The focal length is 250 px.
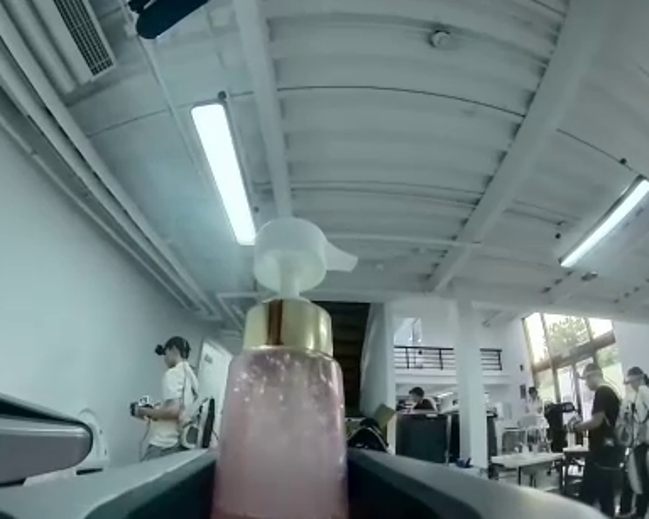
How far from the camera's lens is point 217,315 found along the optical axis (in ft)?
11.187

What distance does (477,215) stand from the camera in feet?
7.342

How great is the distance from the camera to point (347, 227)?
2560mm

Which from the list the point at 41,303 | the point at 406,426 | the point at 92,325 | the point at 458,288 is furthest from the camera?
the point at 458,288

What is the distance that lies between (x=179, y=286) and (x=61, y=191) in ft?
5.173

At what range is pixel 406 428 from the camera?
2.495 metres

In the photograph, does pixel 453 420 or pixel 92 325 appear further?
pixel 453 420

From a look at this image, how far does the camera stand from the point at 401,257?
2.924 m

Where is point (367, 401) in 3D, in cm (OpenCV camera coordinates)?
(73.6, 214.7, 354.7)

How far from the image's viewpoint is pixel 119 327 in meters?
1.951

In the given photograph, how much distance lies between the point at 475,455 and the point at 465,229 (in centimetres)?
232.5

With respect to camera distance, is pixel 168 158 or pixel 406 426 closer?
pixel 168 158

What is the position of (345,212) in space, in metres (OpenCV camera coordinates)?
(0.195, -0.434, 2.402)

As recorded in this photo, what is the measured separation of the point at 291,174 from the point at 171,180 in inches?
40.29

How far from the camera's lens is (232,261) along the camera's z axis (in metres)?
2.957

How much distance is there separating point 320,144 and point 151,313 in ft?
8.235

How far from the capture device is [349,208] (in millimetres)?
2369

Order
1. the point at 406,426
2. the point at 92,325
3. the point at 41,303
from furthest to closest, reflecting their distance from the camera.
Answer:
1. the point at 406,426
2. the point at 92,325
3. the point at 41,303

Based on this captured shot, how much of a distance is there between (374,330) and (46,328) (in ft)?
12.138

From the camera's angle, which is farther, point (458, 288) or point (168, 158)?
point (458, 288)

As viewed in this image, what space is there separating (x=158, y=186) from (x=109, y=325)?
1389 mm

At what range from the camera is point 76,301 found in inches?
59.56

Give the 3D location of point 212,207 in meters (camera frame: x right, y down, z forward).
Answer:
(-1.019, -0.521, 2.256)
